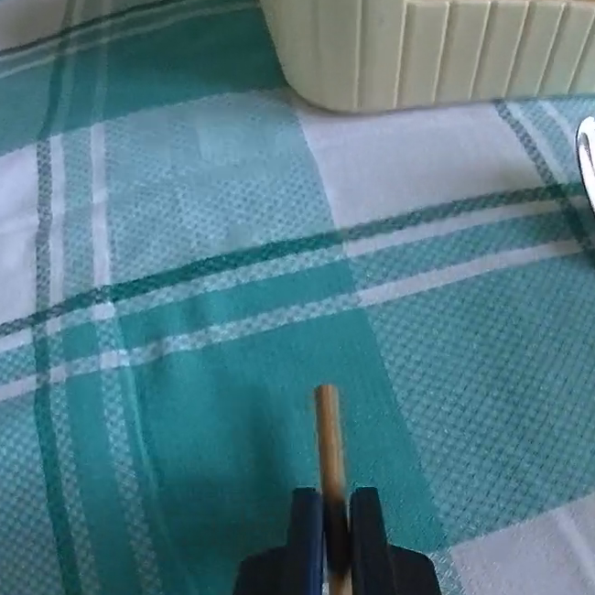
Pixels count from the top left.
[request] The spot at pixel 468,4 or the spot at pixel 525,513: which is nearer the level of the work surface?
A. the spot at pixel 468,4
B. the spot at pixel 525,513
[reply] B
